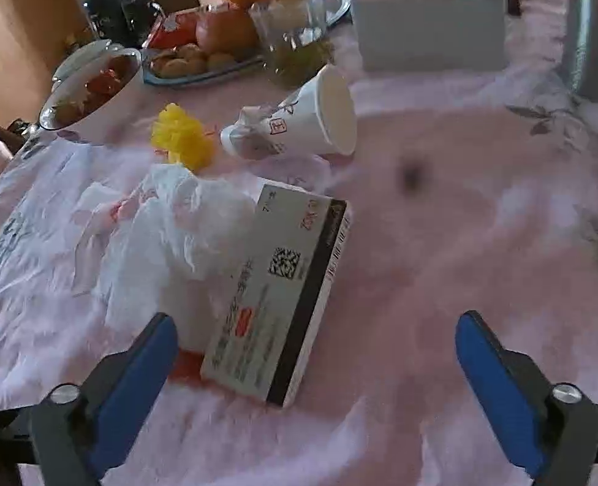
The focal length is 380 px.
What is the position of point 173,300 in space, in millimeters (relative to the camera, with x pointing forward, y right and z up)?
(180, -63, -29)

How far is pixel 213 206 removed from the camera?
0.575ft

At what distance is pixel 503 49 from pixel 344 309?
0.280 metres

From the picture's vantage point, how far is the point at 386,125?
0.271 metres

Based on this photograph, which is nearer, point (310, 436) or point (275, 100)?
point (310, 436)

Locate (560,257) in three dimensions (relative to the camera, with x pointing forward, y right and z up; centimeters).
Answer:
(16.7, 14.0, -1.1)

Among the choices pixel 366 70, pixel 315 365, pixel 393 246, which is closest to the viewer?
pixel 315 365

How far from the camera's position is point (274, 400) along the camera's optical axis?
16.0cm

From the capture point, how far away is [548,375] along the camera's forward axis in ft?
0.448

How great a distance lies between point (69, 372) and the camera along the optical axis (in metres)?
0.211

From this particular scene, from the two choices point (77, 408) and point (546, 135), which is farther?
point (546, 135)

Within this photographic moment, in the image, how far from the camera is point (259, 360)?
0.166 meters

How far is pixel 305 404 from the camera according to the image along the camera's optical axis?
16.6 cm

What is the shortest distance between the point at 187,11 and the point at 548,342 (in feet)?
2.011

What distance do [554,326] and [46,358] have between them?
0.318 m

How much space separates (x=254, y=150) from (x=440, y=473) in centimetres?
21.5

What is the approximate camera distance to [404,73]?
316 millimetres

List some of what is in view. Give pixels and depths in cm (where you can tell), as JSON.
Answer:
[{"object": "yellow crumpled scrap", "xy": [182, 133], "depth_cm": 27.3}, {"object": "tipped paper cup", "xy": [310, 121], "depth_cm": 21.2}, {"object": "white box", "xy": [430, 26], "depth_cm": 28.2}, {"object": "flat white carton", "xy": [277, 287], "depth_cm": 17.2}, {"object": "glass", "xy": [292, 35]}]
